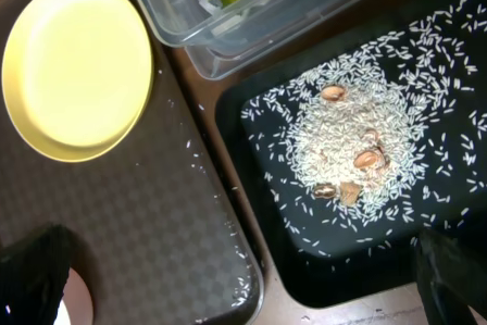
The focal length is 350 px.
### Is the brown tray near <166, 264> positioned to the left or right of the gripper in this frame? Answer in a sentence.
In the photo, the brown tray near <166, 264> is found to the left of the gripper.

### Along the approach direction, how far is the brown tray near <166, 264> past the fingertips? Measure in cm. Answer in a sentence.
To be level with the brown tray near <166, 264>, the gripper must still advance 18.5 centimetres.

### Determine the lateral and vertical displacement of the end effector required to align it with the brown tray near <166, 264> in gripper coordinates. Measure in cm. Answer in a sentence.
The in-plane displacement from the gripper axis to the brown tray near <166, 264> amounts to 7.0 centimetres to the left and 19.3 centimetres down.

